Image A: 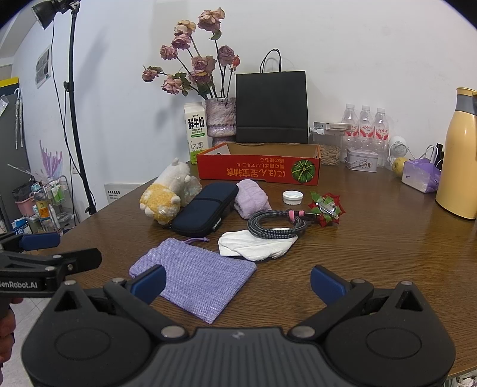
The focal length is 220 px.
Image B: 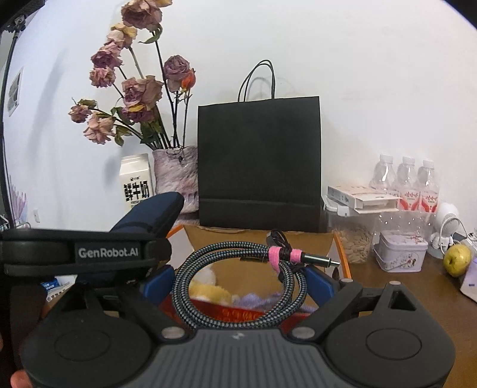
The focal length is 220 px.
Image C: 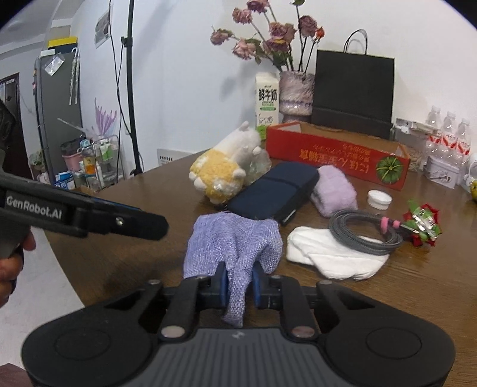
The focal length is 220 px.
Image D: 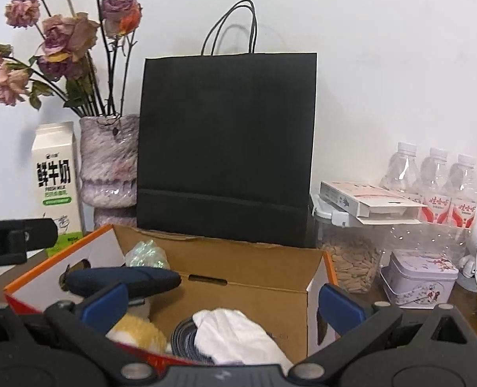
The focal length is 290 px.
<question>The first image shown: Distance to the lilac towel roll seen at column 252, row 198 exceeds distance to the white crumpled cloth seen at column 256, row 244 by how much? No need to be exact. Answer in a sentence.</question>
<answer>The gap is 87 millimeters.</answer>
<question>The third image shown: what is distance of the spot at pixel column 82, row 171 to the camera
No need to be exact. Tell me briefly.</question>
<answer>Roughly 1665 millimeters from the viewpoint.</answer>
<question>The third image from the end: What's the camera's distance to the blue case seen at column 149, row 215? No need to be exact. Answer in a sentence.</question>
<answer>Its depth is about 194 millimeters.</answer>
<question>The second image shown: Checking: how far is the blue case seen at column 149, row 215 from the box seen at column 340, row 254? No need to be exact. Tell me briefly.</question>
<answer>Roughly 281 millimeters.</answer>
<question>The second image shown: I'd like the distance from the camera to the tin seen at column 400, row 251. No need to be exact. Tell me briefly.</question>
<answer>342 millimeters.</answer>
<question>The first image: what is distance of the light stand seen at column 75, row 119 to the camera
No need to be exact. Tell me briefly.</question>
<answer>Somewhere near 656 millimeters.</answer>
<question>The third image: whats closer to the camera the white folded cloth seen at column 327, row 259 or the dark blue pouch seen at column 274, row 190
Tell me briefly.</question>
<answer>Going with the white folded cloth.</answer>
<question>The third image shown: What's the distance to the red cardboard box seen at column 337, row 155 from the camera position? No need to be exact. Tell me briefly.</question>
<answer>Looks like 411 millimeters.</answer>
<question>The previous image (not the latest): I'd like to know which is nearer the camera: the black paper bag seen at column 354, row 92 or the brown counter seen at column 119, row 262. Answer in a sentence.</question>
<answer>That would be the brown counter.</answer>
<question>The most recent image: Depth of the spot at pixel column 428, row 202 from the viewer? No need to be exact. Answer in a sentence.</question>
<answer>It's about 393 millimeters away.</answer>
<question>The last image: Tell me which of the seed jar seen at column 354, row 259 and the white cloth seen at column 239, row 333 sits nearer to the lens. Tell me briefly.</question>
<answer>Closer: the white cloth</answer>
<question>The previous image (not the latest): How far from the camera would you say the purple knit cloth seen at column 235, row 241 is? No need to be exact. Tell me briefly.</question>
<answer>Estimated at 144 millimeters.</answer>
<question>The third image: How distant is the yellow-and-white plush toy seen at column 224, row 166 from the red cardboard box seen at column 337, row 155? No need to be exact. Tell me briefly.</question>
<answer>Roughly 274 millimeters in a straight line.</answer>
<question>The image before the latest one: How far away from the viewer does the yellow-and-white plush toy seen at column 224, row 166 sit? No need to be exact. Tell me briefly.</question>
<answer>Approximately 257 millimeters.</answer>
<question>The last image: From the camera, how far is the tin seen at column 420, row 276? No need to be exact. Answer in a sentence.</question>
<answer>I'd say 334 millimeters.</answer>
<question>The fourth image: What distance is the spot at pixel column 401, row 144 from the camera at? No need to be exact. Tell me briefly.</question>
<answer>407 millimeters or so.</answer>
